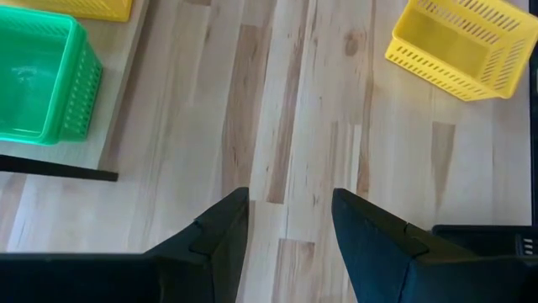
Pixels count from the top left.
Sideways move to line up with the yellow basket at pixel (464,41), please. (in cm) The left/right displacement of the yellow basket at pixel (464,41) relative to the tool tip is 25.7 cm to the right.
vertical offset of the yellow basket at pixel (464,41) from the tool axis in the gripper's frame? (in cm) The TCP, moving up or down in gripper coordinates to center on the yellow basket at pixel (464,41), needs to go 7.4 cm up.
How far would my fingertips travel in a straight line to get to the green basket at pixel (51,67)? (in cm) Right now, the green basket at pixel (51,67) is 33.3 cm from the gripper tips.
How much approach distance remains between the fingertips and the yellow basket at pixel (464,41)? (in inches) Projected onto the approach axis, the distance from the fingertips to the yellow basket at pixel (464,41) comes to 12.1 in.
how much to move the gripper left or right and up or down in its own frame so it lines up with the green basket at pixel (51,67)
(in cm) In the gripper's own frame, pointing the fingers straight at the green basket at pixel (51,67) calls for a shift of 25.2 cm to the left and 4.3 cm up.
